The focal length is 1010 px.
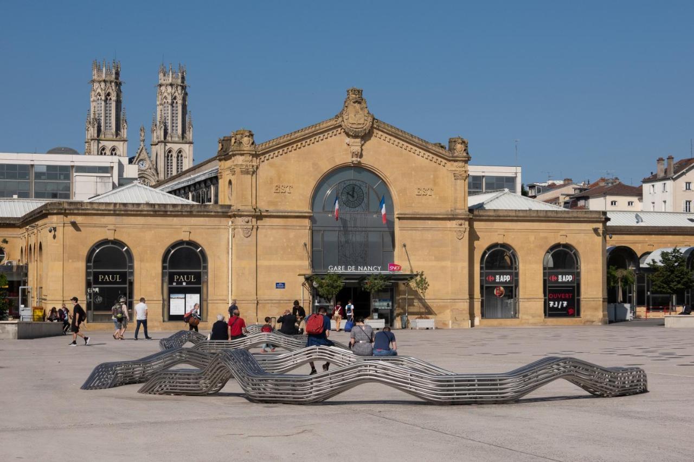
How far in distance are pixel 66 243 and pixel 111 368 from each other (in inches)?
1287

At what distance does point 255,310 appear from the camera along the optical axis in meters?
53.0

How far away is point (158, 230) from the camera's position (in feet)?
175

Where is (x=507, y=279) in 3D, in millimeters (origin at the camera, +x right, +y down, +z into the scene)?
(9220, 2808, 58188)

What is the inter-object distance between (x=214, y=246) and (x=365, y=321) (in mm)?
30366

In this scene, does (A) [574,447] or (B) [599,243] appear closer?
(A) [574,447]

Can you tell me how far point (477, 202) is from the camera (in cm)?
7081

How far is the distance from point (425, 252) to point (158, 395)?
37357 millimetres

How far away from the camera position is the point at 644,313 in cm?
7025

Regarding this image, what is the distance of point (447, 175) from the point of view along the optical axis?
5678 centimetres

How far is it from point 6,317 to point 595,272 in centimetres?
3281

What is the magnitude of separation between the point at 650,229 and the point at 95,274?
3879 centimetres

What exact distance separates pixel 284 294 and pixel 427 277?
8.10 metres

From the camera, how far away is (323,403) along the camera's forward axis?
59.6 feet

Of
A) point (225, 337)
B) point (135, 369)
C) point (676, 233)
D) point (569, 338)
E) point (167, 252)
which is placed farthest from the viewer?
point (676, 233)

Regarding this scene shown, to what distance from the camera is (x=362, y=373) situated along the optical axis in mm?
17359

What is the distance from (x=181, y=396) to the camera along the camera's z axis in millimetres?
19469

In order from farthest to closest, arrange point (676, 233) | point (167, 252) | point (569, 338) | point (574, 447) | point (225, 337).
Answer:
point (676, 233)
point (167, 252)
point (569, 338)
point (225, 337)
point (574, 447)

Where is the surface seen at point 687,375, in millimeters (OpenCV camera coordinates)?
(7909, 3360, 23469)

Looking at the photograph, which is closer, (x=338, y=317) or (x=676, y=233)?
(x=338, y=317)

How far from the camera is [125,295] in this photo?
172 ft

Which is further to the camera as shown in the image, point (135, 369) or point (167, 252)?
point (167, 252)

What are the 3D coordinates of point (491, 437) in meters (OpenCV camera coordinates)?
(1.99, 2.85, 13.91)
